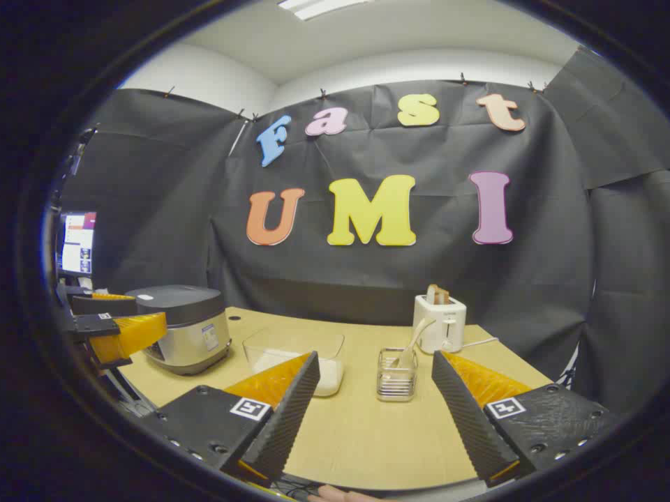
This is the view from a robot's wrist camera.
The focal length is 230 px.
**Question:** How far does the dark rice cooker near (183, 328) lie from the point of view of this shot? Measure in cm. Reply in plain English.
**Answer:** In camera coordinates, the dark rice cooker near (183, 328) has a depth of 35.1 cm.

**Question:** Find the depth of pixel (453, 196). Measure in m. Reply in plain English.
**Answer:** Looking through the camera, pixel (453, 196) is about 0.736 m away.

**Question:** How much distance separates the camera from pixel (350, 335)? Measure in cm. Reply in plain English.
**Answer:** The z-distance from the camera to pixel (350, 335) is 72.6 cm.

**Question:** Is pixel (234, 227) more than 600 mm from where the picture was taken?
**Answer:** Yes

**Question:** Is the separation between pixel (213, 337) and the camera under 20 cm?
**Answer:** No

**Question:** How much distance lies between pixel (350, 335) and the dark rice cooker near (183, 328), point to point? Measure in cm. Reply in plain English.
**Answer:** The estimated distance from the dark rice cooker near (183, 328) to pixel (350, 335) is 54.0 cm.

